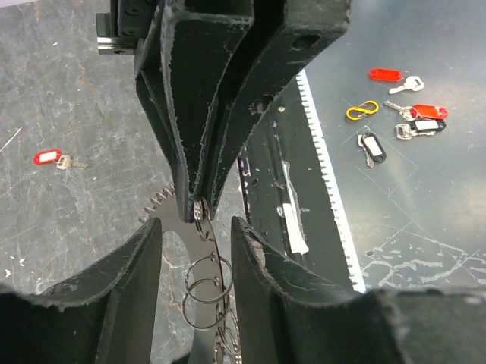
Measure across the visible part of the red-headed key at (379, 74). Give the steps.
True size ≈ 5.0 cm
Opposite edges: (368, 73), (401, 76)
Apparent size = √((401 − 368)² + (76 − 73)²) = 33 px
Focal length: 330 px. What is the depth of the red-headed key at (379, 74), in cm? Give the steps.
Distance = focal length × true size ÷ apparent size = 330 × 5.0 ÷ 33 = 50.0 cm
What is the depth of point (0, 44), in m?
0.680
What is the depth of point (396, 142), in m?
0.473
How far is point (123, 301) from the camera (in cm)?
7.0
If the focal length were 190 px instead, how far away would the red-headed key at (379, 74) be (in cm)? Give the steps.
Distance = focal length × true size ÷ apparent size = 190 × 5.0 ÷ 33 = 28.8 cm
